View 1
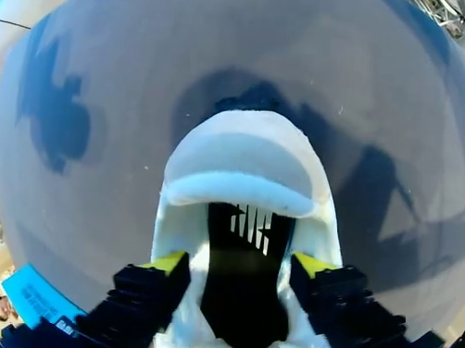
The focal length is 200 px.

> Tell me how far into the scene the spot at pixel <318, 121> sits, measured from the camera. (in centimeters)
15.0cm.
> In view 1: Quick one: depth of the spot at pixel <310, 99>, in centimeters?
14.8cm.
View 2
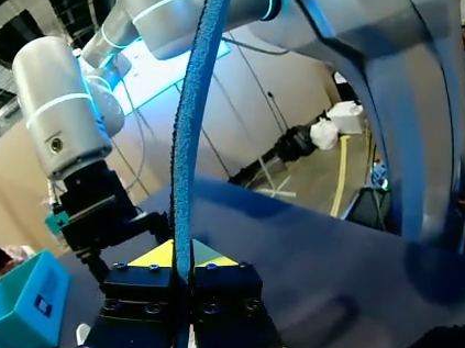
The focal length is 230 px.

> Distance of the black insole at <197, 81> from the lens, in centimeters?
7.0cm.
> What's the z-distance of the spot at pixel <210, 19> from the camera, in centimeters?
6.6cm.
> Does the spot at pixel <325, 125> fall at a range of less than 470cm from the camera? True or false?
True.
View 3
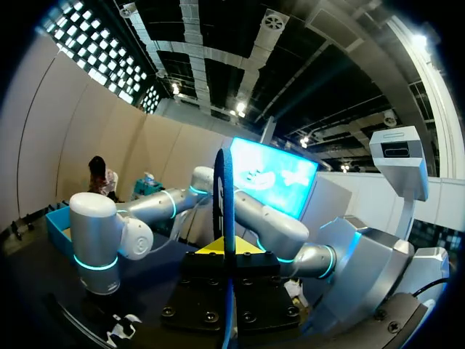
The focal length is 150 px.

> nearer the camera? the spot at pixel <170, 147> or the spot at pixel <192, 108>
The spot at pixel <170, 147>.
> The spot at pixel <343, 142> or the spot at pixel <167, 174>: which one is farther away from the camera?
The spot at pixel <343, 142>.
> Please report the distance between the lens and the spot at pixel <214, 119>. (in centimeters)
809.7cm.
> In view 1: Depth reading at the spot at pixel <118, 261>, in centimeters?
19.8cm.
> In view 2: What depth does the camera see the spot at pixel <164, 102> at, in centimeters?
206.7cm.
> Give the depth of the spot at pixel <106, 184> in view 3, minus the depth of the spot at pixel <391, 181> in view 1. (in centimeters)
121.5cm.
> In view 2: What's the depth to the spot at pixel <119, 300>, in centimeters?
7.0cm.
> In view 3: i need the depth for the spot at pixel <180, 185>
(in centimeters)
236.2cm.
